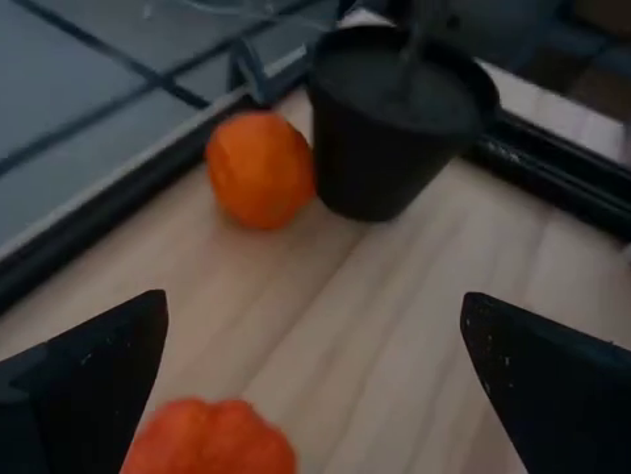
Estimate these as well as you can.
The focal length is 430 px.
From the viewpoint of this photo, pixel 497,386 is 0.098 meters away.
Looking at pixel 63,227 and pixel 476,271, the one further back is pixel 476,271.
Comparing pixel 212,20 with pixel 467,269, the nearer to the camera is pixel 467,269.
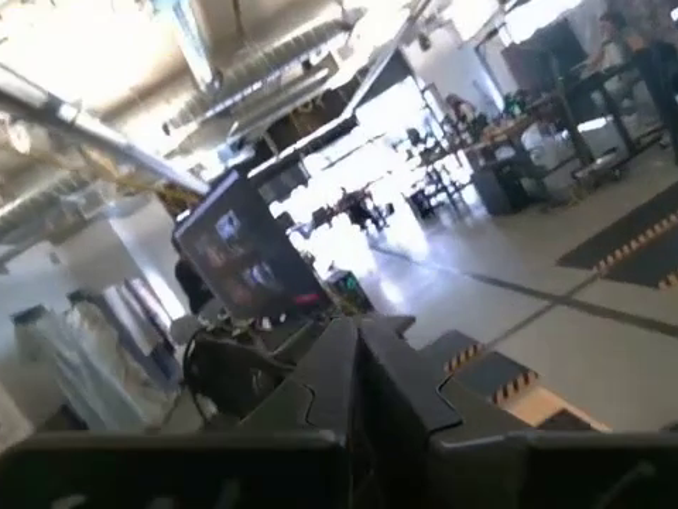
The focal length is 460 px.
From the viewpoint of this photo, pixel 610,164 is 4.428 meters away.
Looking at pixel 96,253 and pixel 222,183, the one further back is pixel 96,253.
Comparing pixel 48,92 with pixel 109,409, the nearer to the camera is pixel 48,92.
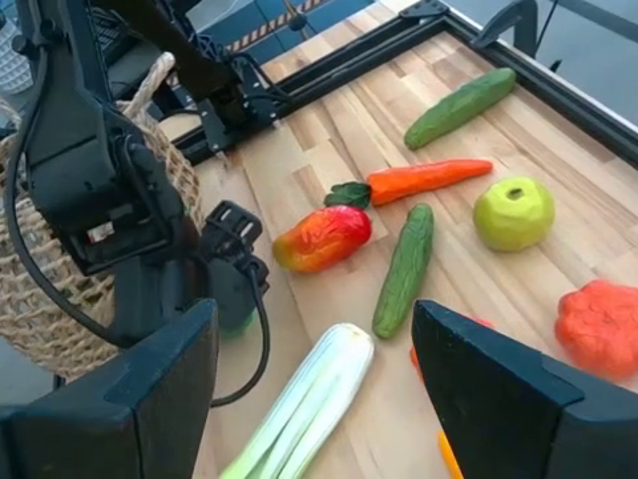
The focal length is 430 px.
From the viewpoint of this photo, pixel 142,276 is 0.272 meters away.
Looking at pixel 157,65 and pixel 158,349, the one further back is pixel 157,65.
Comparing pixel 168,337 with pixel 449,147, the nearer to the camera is pixel 168,337.
